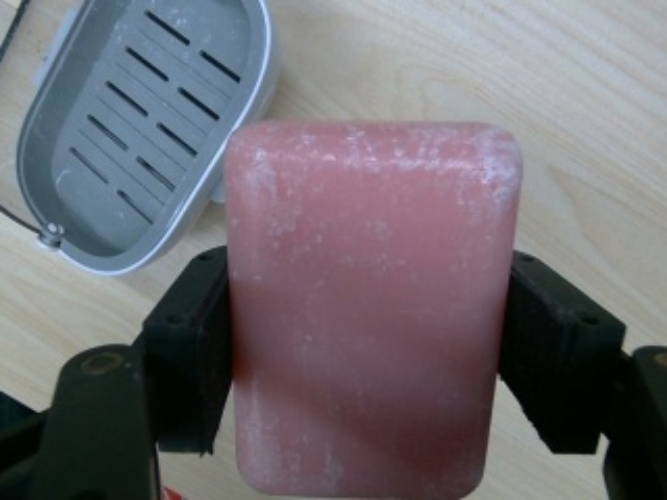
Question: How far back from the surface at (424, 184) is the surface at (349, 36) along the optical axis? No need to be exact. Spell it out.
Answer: One hundred thirty-six millimetres.

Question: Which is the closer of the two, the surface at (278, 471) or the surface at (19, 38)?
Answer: The surface at (278, 471).

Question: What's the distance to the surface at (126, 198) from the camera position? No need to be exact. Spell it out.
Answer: One hundred eighty-seven millimetres.

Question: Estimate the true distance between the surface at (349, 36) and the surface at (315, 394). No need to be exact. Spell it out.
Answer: One hundred seventy-five millimetres.

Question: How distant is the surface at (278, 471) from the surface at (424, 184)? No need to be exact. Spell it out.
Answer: Fifty-five millimetres.

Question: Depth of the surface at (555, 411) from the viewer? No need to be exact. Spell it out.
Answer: Seventy-three millimetres.

